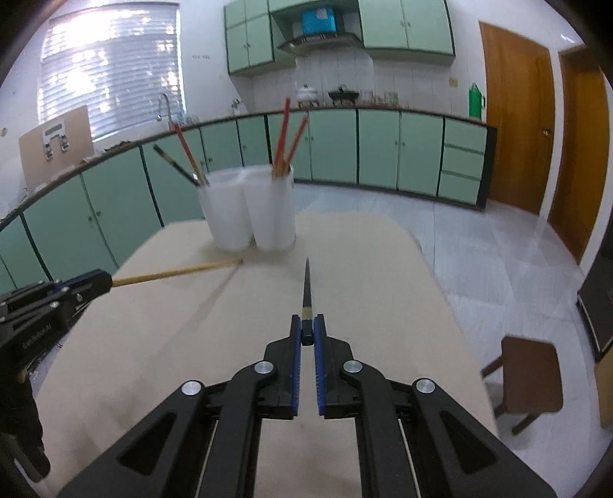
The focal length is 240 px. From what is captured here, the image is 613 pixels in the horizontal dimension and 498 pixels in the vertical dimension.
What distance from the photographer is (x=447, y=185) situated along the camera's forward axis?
166.8 cm

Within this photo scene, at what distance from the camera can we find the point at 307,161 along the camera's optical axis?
2179 mm

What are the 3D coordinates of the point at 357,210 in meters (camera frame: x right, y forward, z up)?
(0.377, 1.706, 0.374)

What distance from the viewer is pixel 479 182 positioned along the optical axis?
4.921ft

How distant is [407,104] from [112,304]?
2.646m

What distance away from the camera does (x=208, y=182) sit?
0.343 meters

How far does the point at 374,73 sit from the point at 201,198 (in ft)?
8.204

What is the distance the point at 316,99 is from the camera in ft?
6.505

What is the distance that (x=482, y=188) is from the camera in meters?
1.508

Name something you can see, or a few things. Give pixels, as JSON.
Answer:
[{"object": "black chopstick", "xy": [307, 287]}]

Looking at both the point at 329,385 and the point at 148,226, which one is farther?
the point at 148,226

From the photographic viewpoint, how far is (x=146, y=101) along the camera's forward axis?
1.328m

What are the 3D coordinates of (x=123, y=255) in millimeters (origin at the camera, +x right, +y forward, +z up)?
(-1167, 1163, 31)

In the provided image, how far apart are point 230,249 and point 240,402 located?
351 millimetres

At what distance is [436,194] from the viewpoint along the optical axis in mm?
1762

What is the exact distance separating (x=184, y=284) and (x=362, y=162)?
6.492 ft

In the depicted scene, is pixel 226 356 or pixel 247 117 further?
pixel 247 117

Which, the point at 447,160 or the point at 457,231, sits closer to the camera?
the point at 457,231
